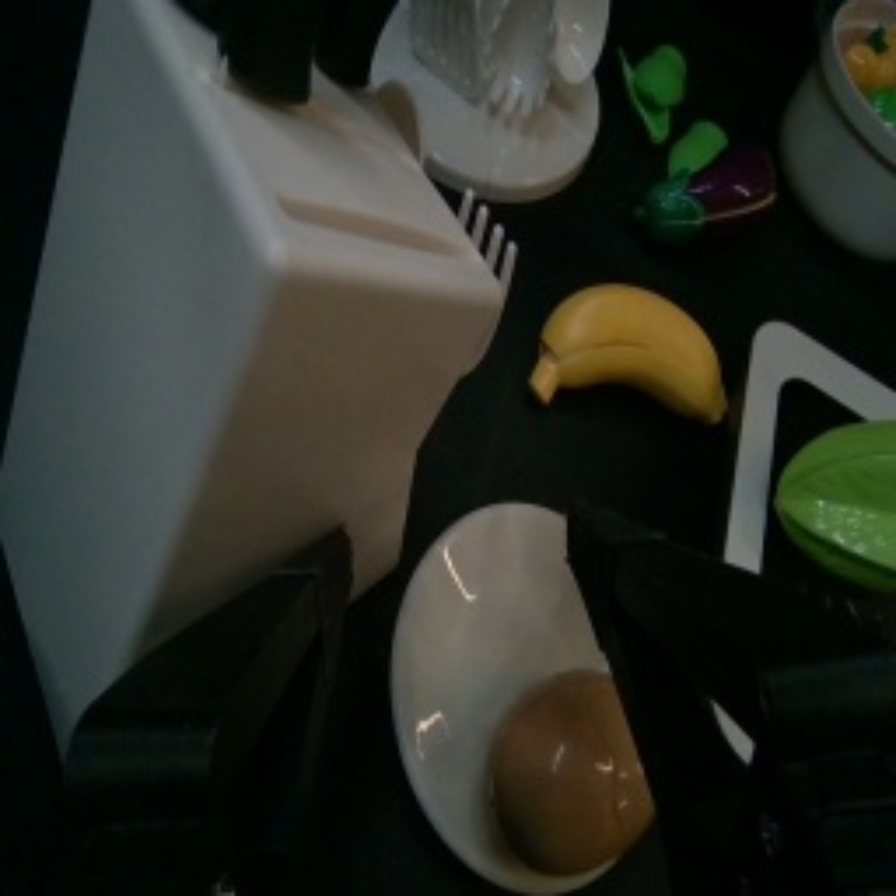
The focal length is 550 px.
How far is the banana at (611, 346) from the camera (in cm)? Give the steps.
Actual span ≈ 7.9 cm
Edge pixels: (539, 337), (716, 360)
Span in the image = √((716 − 539)² + (360 − 337)²) = 178 px
Depth = focal length × actual span / span in the image = 550 × 7.9 / 178 = 24.4 cm
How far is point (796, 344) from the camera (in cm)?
24.6
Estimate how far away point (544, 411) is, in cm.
24.5
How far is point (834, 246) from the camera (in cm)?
32.7
